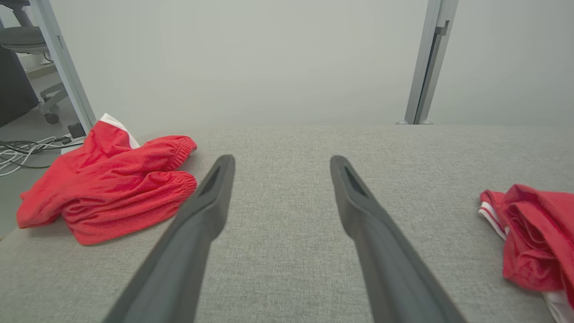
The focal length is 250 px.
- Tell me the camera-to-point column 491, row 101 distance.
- It's about 643 mm away.
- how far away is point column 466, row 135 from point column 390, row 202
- My estimate is 217 mm.
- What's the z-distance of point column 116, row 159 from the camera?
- Its depth is about 242 mm.
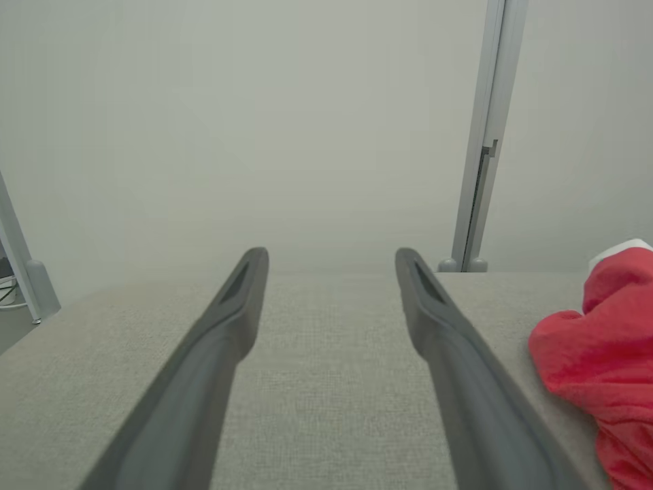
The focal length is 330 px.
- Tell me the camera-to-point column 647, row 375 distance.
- It's about 191 mm away.
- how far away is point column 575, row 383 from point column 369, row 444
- My estimate is 150 mm.
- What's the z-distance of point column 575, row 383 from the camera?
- Its depth is about 221 mm.
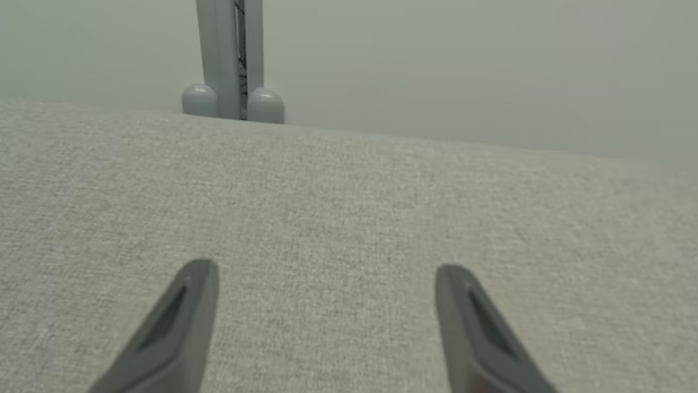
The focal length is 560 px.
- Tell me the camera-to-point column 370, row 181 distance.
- It's about 260 mm away.
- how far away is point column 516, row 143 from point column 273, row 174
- My estimate is 397 mm.
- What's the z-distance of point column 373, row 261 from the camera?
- Its depth is about 209 mm.
